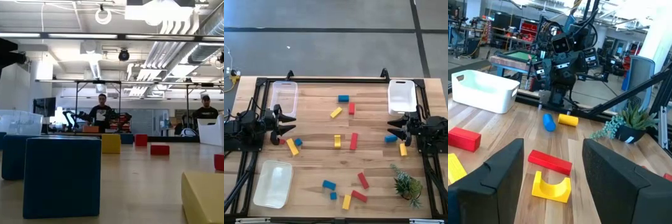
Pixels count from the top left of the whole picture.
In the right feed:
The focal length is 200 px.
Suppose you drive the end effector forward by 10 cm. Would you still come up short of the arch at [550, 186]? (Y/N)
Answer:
Y
